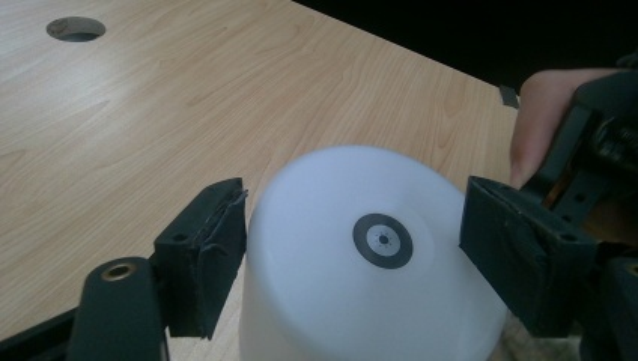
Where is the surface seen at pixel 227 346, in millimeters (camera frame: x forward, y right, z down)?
(180, -51, 92)

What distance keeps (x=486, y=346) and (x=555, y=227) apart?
0.03 metres

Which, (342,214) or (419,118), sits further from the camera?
(419,118)

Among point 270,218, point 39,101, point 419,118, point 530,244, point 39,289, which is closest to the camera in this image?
point 530,244

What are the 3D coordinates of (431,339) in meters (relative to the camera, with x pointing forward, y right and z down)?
(0.076, 0.026, 0.037)

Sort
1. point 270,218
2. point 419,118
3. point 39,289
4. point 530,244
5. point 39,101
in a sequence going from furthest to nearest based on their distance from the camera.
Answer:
point 419,118, point 39,101, point 39,289, point 270,218, point 530,244

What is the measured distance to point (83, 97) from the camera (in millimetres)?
271

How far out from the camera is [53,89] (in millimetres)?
269

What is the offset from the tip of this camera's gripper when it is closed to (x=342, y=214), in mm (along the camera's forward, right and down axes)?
(-19, -3, 2)

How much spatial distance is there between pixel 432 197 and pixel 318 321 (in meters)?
0.05

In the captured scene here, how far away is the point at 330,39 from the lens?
42.4 cm

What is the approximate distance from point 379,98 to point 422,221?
28.8cm

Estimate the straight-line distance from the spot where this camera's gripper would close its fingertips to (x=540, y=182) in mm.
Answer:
77

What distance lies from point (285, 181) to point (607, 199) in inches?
5.02

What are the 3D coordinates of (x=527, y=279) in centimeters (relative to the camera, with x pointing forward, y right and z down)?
(7.0, 4.5, 2.1)

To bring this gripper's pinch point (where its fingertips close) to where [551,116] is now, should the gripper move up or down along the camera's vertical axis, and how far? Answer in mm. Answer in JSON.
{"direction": "up", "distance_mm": 34}

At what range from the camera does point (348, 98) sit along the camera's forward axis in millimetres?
350

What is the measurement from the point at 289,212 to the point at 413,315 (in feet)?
0.14

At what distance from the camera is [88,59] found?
302 mm

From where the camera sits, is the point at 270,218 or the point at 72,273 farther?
the point at 72,273

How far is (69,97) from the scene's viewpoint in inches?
10.54

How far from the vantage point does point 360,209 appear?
9.6 cm

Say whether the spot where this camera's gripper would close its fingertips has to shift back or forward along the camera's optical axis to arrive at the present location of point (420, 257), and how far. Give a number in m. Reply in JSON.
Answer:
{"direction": "back", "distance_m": 0.024}

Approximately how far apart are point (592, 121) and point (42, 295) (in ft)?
0.89

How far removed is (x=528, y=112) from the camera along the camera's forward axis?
0.14 m

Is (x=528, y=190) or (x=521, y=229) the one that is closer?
(x=521, y=229)

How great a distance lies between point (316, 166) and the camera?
0.11 meters
